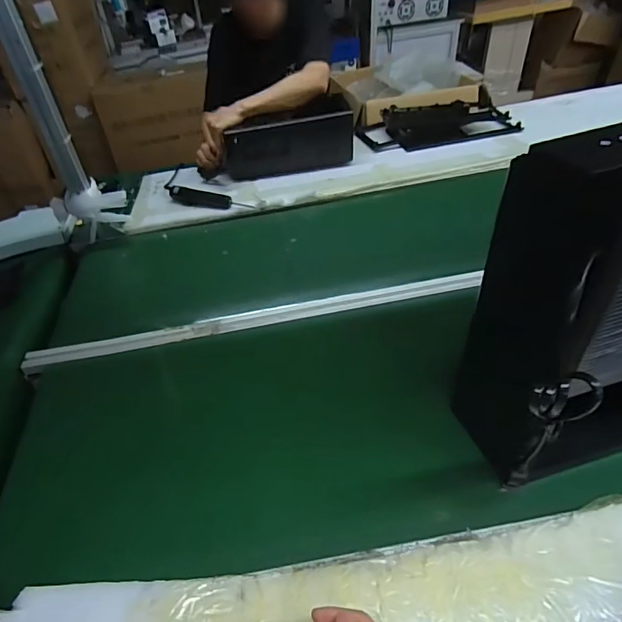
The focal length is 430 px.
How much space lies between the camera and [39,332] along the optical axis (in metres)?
0.817

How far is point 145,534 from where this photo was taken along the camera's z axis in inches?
25.29

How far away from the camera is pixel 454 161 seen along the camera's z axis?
1.236m

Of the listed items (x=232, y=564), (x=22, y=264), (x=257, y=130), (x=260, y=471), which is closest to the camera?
(x=232, y=564)

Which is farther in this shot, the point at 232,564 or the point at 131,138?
the point at 131,138

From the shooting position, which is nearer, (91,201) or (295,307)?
(295,307)

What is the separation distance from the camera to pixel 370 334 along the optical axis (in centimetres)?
78.9

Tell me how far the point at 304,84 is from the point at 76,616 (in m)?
1.274

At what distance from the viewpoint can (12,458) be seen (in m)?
0.596

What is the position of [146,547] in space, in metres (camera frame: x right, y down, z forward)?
(-0.258, 0.372, 0.637)

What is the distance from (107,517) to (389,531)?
1.506 feet

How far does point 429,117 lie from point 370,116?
0.653 feet

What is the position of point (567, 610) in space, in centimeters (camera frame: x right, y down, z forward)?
(24.0, 28.2, 41.9)

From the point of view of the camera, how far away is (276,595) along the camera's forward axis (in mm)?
431

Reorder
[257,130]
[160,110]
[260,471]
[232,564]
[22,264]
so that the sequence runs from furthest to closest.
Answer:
[160,110], [257,130], [22,264], [260,471], [232,564]

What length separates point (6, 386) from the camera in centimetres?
69.3

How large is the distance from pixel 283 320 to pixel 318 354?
0.091m

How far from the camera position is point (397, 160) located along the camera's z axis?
1268 mm

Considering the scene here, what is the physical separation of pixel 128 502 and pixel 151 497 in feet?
0.128

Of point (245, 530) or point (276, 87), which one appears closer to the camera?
point (245, 530)

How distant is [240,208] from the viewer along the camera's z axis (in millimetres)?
1100

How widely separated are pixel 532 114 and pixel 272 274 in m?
1.103

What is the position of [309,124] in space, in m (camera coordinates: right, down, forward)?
(-0.010, -0.504, 1.210)
